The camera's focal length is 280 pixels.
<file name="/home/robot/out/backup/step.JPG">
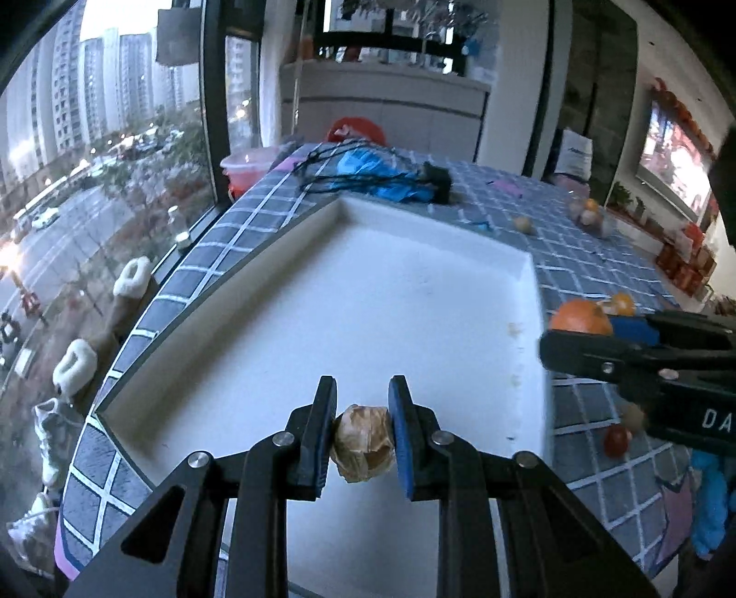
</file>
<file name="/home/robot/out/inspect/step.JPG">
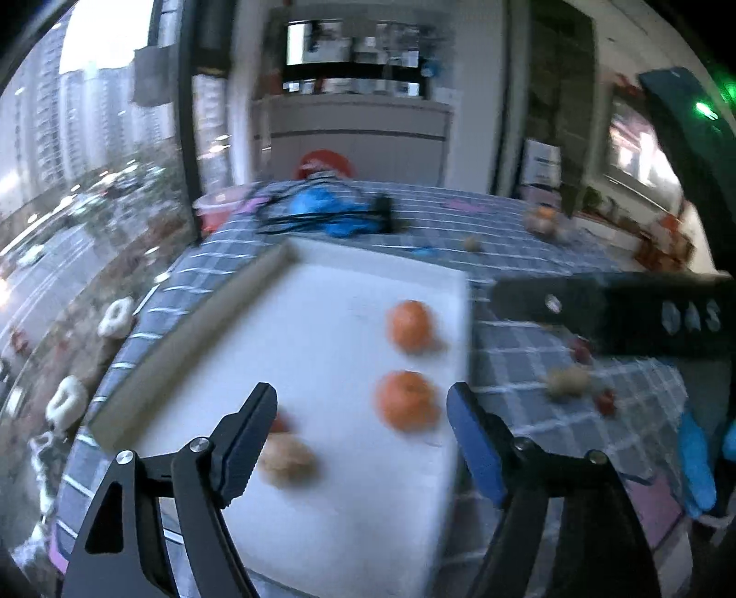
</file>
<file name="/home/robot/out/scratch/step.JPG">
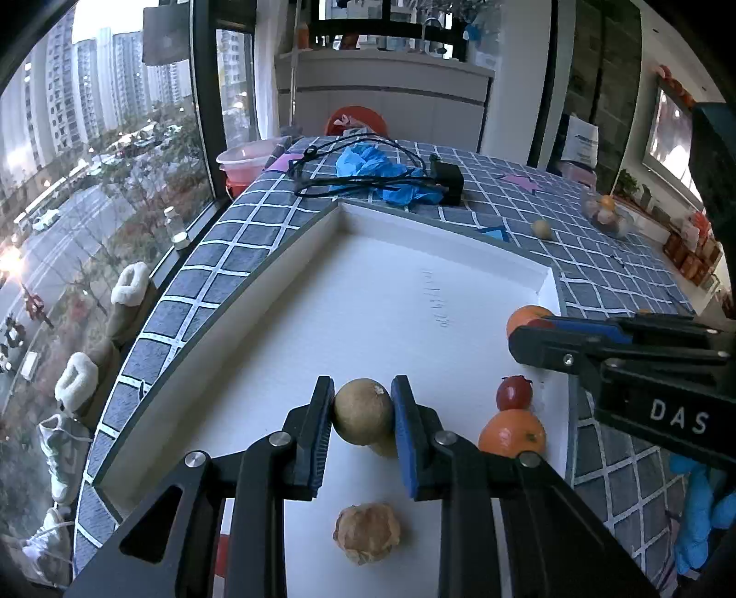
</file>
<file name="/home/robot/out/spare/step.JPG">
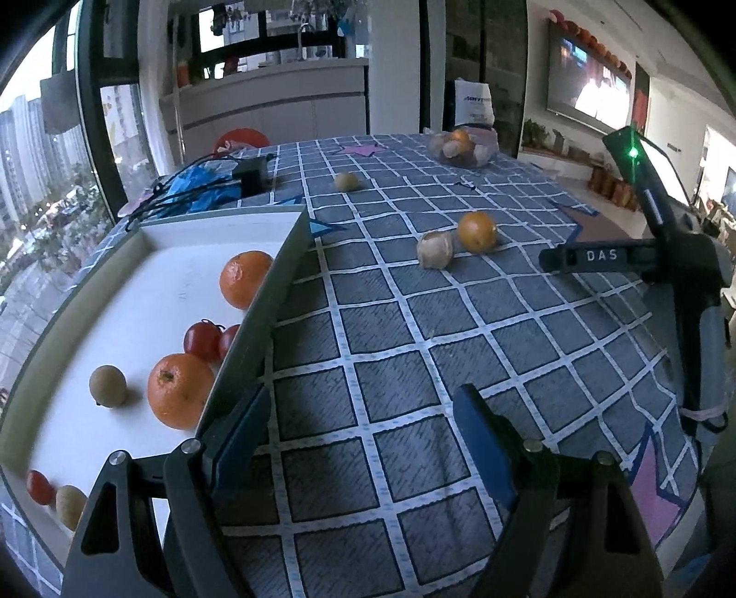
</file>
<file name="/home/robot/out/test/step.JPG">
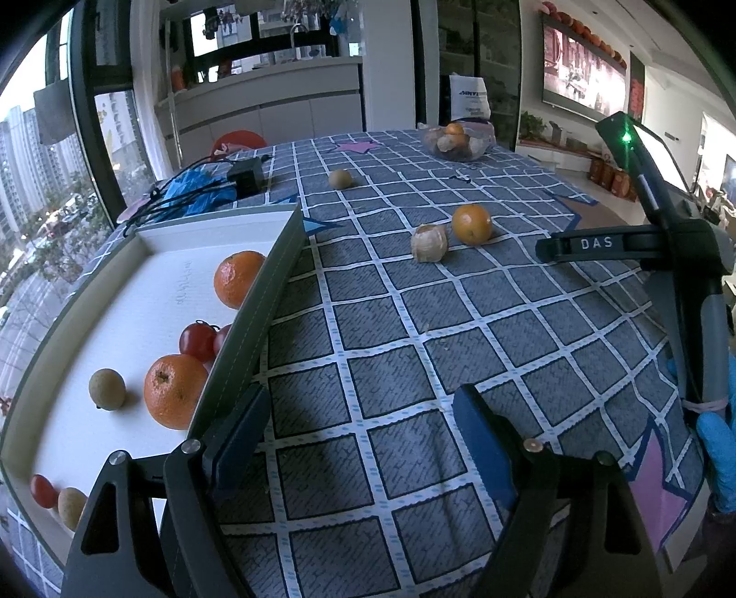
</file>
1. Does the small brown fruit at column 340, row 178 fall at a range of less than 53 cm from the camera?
yes
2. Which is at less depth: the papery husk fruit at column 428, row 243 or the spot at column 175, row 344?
the spot at column 175, row 344
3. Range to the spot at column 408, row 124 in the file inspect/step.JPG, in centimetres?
about 133.3 cm
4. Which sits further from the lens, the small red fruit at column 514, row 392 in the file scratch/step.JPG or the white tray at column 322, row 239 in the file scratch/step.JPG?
the white tray
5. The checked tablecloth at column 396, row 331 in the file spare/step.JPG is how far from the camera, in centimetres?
about 16.3 cm
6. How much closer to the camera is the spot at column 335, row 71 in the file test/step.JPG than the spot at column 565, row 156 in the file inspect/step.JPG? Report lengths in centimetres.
43.9 cm
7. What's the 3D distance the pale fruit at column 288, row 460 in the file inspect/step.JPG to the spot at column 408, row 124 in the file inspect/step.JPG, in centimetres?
about 169.4 cm
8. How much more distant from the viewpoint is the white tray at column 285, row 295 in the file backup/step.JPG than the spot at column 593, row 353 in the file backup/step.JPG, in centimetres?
about 12.7 cm
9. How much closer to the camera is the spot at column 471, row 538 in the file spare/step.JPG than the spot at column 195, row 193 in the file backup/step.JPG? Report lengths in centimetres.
96.3 cm
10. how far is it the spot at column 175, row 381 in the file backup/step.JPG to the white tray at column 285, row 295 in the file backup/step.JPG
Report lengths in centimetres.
about 10.2 cm
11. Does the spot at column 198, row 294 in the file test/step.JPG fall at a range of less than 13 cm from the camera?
no
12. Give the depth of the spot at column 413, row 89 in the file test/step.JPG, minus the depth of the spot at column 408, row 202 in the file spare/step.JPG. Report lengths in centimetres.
88.5 cm
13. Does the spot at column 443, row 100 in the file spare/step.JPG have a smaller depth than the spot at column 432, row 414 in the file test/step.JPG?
no
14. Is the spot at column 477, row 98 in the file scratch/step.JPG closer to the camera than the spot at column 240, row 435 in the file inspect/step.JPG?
no
